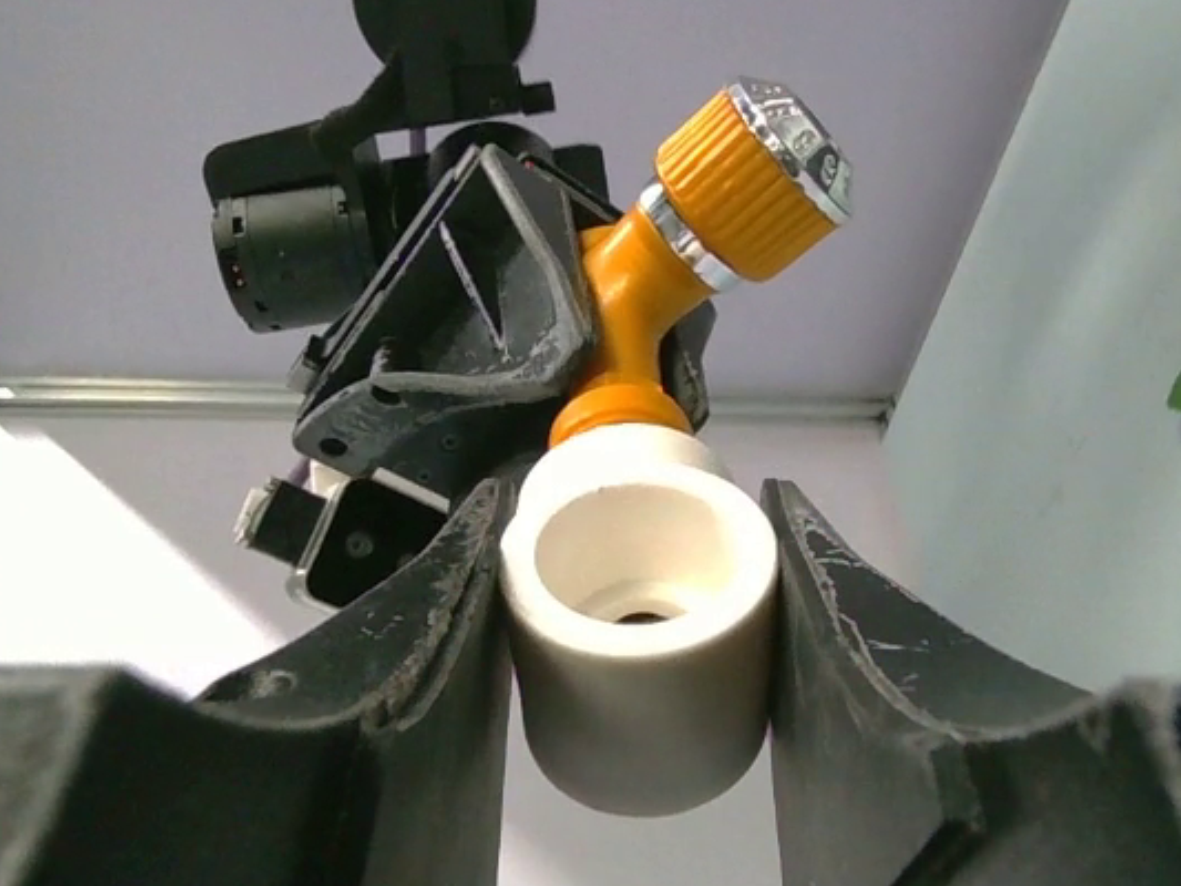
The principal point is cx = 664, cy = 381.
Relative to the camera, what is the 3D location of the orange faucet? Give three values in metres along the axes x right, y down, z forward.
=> 0.016, -0.036, 0.185
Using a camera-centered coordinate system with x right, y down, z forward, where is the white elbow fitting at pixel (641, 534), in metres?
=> -0.003, 0.020, 0.124
